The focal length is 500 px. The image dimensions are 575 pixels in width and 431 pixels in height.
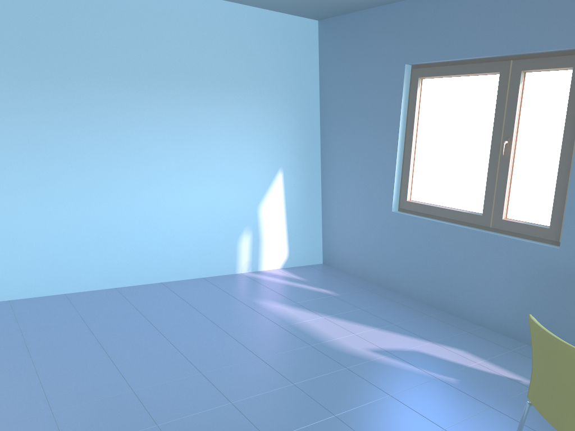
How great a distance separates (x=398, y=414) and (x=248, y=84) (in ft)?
10.7

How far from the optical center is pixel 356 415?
2.48m

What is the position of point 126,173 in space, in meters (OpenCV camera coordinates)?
(-1.32, -0.34, 4.06)

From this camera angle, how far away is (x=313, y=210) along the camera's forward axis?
5.18 m

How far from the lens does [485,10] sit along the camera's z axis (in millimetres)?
3573

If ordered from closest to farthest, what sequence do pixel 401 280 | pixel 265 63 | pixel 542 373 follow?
pixel 542 373 < pixel 401 280 < pixel 265 63

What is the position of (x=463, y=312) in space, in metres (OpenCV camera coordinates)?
(1.37, 0.75, 3.87)

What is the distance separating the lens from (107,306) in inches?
147

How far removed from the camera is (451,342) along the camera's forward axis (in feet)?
11.3

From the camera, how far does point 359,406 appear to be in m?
2.56

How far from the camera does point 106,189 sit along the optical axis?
3.99 m

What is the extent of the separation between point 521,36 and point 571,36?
34cm

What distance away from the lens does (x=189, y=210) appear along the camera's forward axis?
4393 millimetres

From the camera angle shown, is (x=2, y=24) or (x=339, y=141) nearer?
(x=2, y=24)

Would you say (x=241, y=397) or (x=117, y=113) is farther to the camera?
(x=117, y=113)

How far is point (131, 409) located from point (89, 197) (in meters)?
2.02

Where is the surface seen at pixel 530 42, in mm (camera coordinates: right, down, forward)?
(1623, -1155, 3319)

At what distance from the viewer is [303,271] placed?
495 centimetres

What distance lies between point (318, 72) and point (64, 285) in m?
3.16

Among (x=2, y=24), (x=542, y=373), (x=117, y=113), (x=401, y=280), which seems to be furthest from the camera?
(x=401, y=280)

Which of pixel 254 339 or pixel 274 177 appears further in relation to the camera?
pixel 274 177

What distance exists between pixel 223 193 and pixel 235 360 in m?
1.94

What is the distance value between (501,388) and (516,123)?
5.92ft
